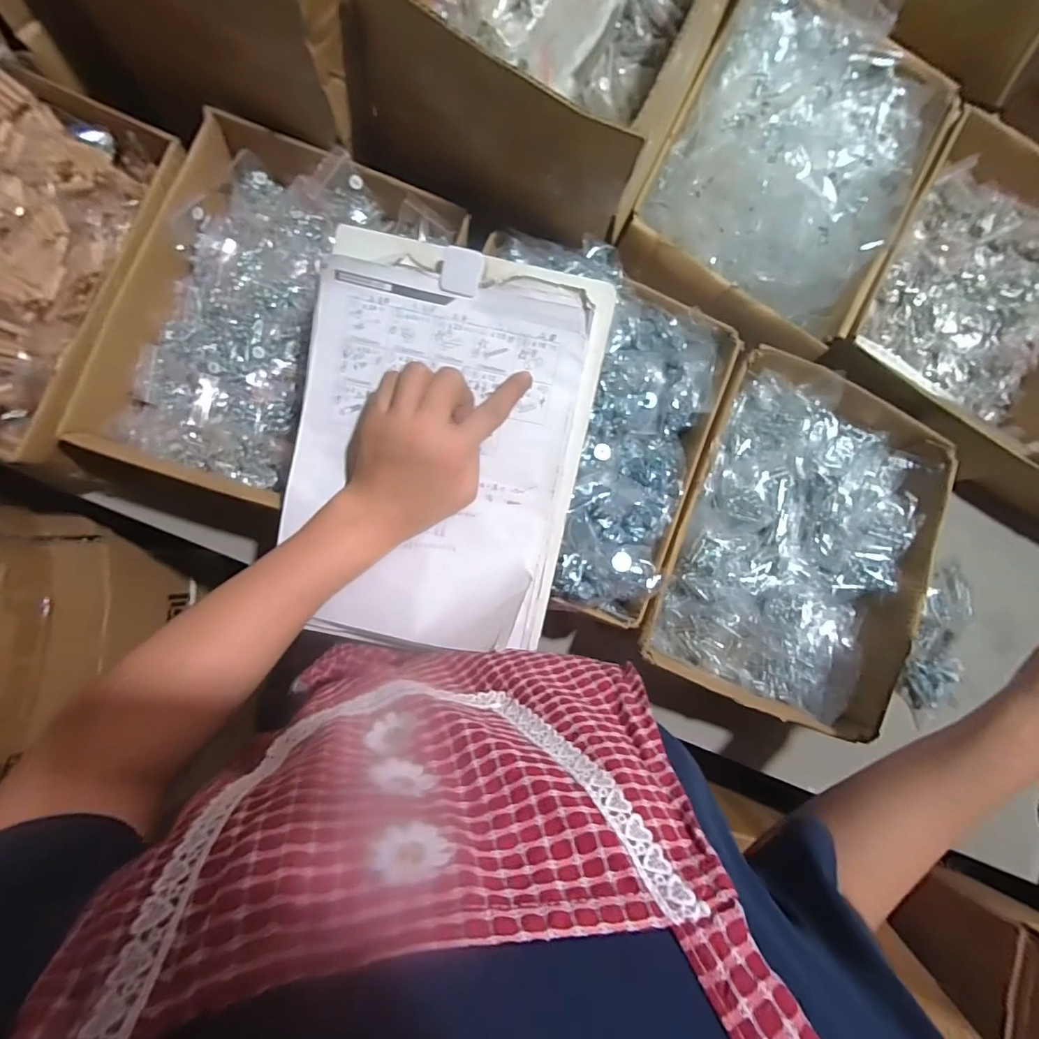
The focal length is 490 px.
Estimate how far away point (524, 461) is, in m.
0.383
